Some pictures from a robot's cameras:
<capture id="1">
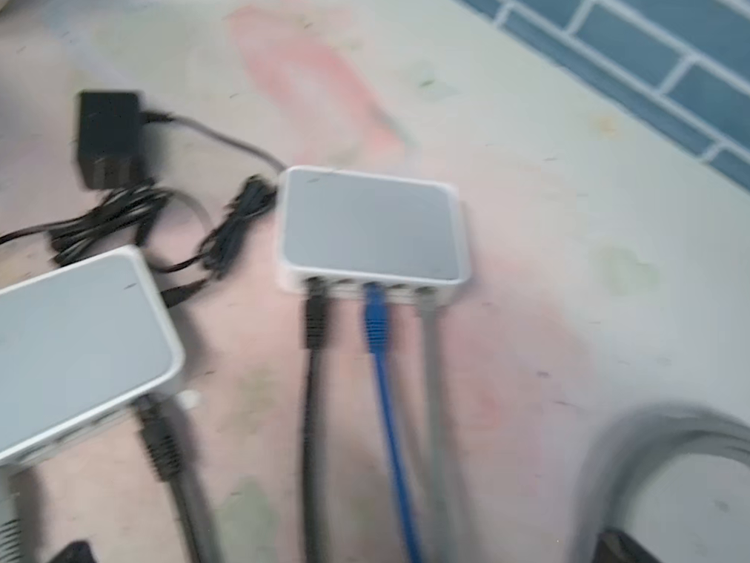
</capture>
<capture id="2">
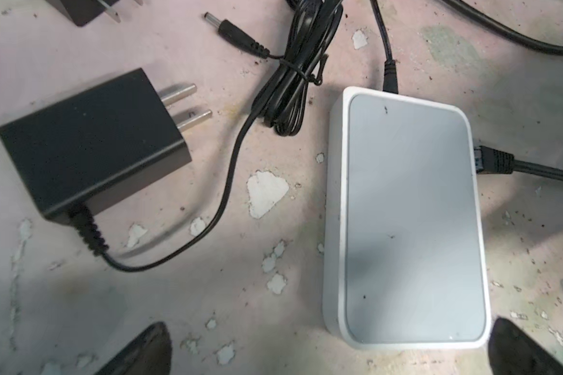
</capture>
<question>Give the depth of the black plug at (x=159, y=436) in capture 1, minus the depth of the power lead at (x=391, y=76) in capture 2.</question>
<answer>4.5 cm.</answer>
